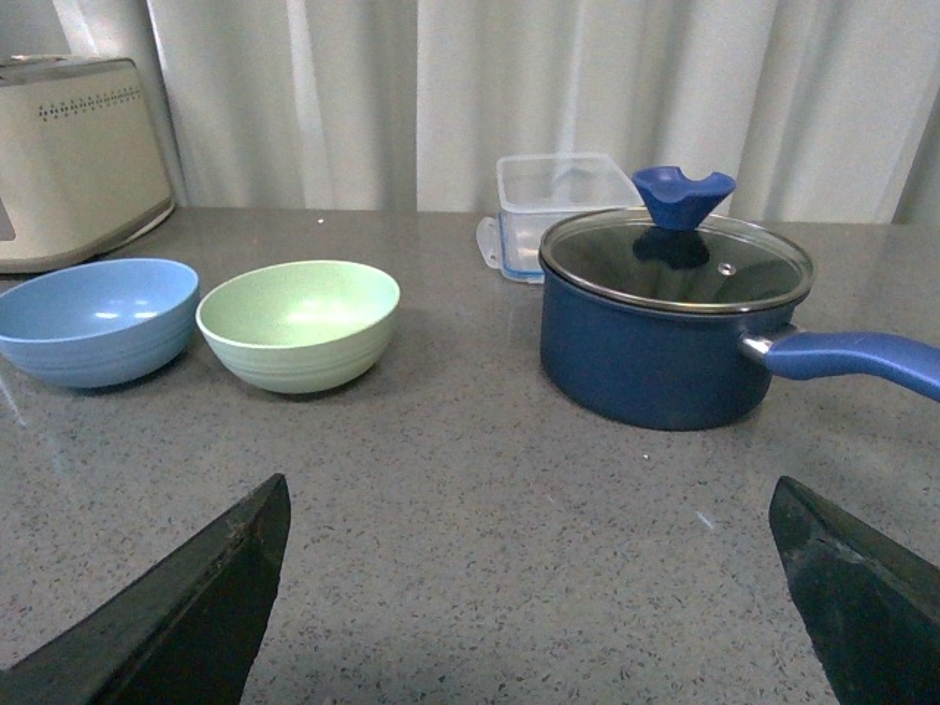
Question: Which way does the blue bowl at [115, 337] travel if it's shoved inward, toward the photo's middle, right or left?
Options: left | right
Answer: right

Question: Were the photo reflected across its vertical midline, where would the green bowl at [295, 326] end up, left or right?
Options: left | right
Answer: right

